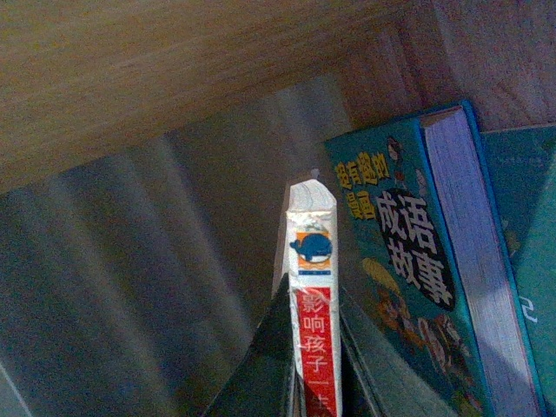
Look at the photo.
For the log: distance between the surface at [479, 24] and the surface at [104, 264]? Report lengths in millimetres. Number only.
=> 484
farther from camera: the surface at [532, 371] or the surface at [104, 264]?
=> surface at [104, 264]
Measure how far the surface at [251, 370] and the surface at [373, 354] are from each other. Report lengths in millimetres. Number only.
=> 24
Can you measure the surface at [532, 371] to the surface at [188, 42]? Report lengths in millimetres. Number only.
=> 298
